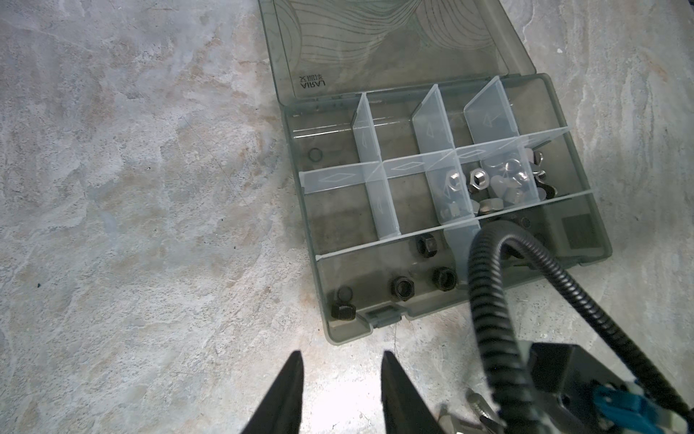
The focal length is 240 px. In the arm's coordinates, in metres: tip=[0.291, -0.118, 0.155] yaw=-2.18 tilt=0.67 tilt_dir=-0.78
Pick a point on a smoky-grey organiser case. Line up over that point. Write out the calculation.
Smoky-grey organiser case: at (327, 323)
Spot straight below the gripper: (322, 318)
Error right in the picture ≈ 0.004 m
Error up in the picture ≈ -0.004 m
Picture right, in the arm's axes = (cos(yaw), sin(yaw)) = (cos(-2.18), sin(-2.18)) = (-0.572, -0.820)
Picture up, in the arm's axes = (-sin(yaw), cos(yaw)) = (0.820, -0.572)
Move = error right × picture right + error up × picture up = 0.004 × (-0.572, -0.820) + (-0.004) × (0.820, -0.572) = (-0.006, -0.001) m
Target = tip + move = (0.291, -0.118) + (-0.006, -0.001) = (0.285, -0.119) m
Length of the move = √((-0.006)² + (-0.001)²) = 0.006 m
Lined up already (within 0.02 m)? 0.006 < 0.02, so yes
